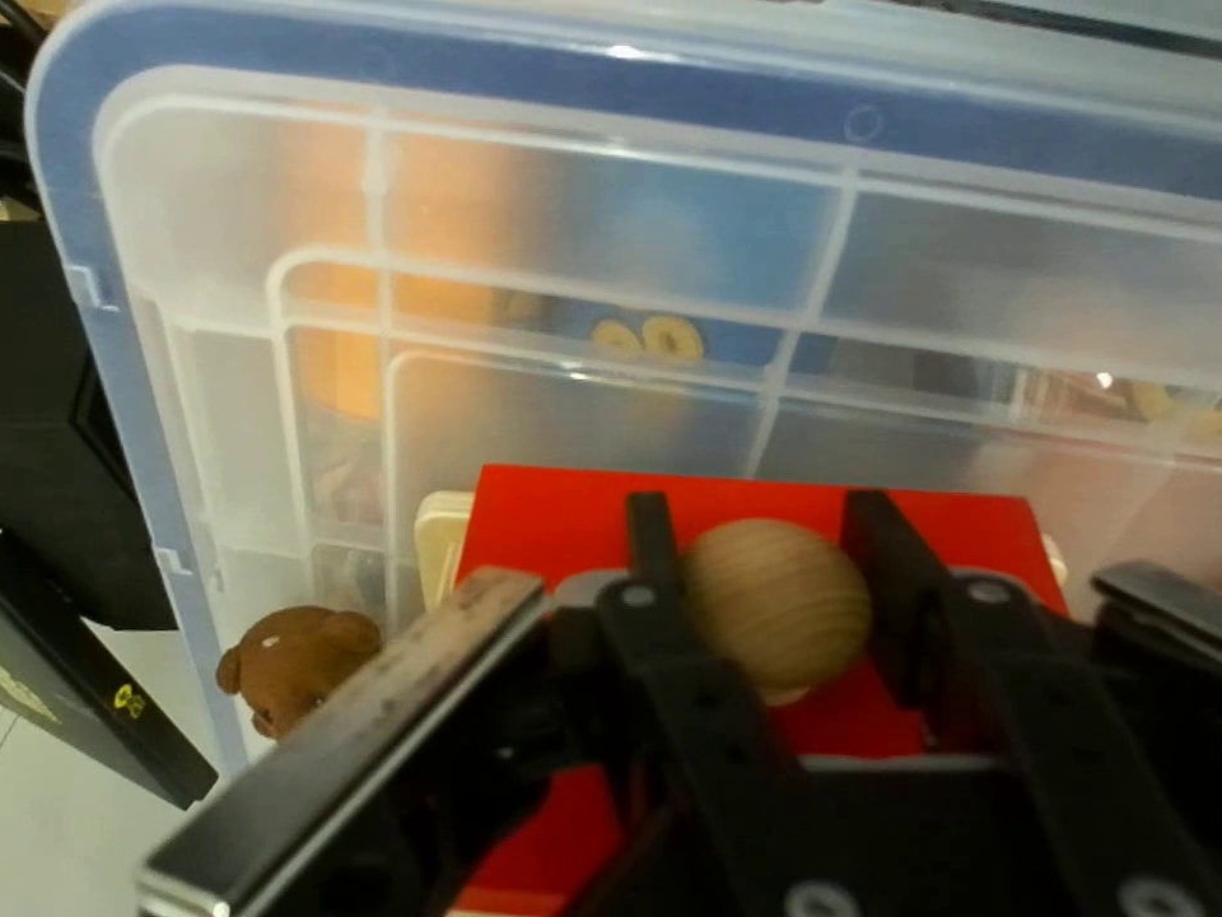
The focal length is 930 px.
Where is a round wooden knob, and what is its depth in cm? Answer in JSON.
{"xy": [775, 583], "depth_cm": 14.6}
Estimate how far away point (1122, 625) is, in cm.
11.9
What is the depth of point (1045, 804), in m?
0.080
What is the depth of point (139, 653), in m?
0.462
